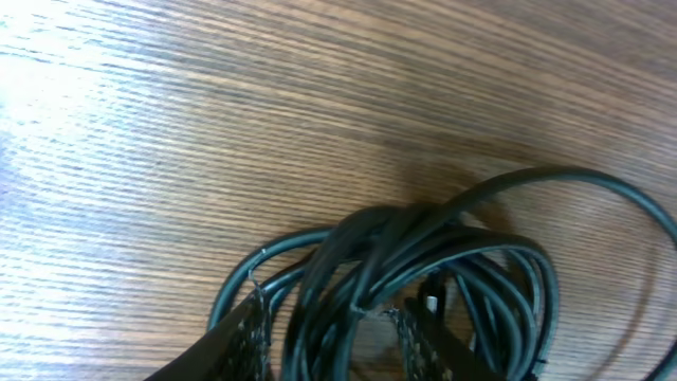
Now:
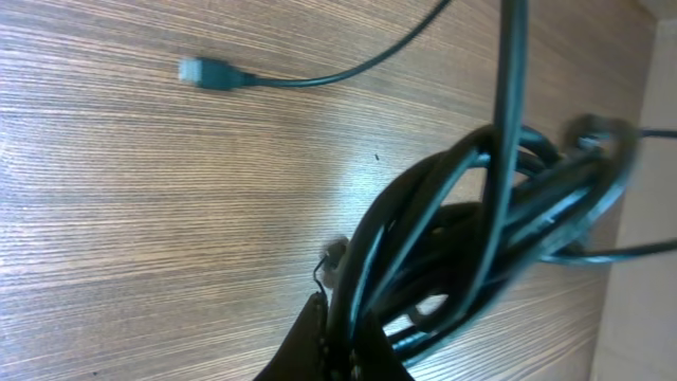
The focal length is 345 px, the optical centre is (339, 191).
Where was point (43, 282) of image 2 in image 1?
[55, 354]
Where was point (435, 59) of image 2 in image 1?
out of view
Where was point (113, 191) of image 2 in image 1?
[186, 222]
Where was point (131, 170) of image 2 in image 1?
[222, 190]
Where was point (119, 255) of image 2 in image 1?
[178, 332]
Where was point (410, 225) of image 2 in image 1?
on the gripper
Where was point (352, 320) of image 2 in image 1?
on the gripper
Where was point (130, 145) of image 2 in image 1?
[228, 142]
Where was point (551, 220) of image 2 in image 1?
moved
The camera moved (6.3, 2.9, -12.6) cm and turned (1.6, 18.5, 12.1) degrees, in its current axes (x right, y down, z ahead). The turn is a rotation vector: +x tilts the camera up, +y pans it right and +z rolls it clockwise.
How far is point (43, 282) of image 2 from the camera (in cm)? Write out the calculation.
Match in image 1: (55, 354)
Lens distortion: small
With the camera's turn undone = (55, 354) rotated by (-1.6, -18.5, -12.1) degrees = (-149, 536)
Disparity in y = 536 - 282 = 254 px
Pixels from centre = 536 - 191 = 345 px
Depth = (focal length * move down - pixels from centre * move ahead) / disparity = (345 * 2.9 - 345 * (-12.6)) / 254 = (1000.5 - (-4347)) / 254 = 5347.5 / 254 = 21.1 cm
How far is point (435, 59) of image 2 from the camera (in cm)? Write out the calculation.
Match in image 1: out of view, so can't triangulate
Depth by eye ≈ 35.5 cm
